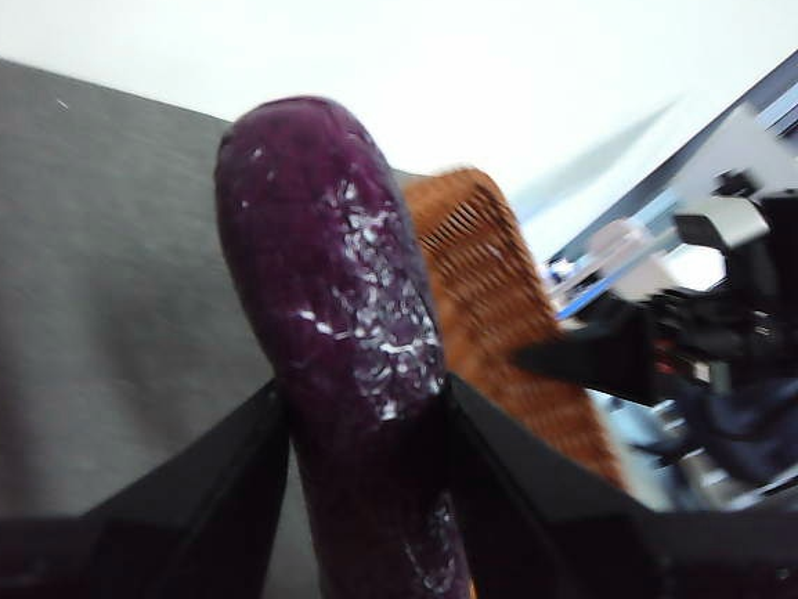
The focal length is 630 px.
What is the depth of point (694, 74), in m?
1.196
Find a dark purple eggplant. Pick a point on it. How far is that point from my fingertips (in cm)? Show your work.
Where the fingertips would meet: pixel (365, 395), depth ≈ 13.3 cm
Dark purple eggplant: pixel (317, 233), depth ≈ 10.2 cm
Ahead = object depth − fingertip depth = 10.2 − 13.3 = -3.1 cm
Right of the fingertips ≈ -0.8 cm
Down from the fingertips ≈ -3.3 cm
Distance = √(ahead² + right² + down²) = √((-3.1)² + (-0.8)² + (-3.3)²) = 4.6 cm
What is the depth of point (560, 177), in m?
1.344
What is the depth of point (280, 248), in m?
0.102
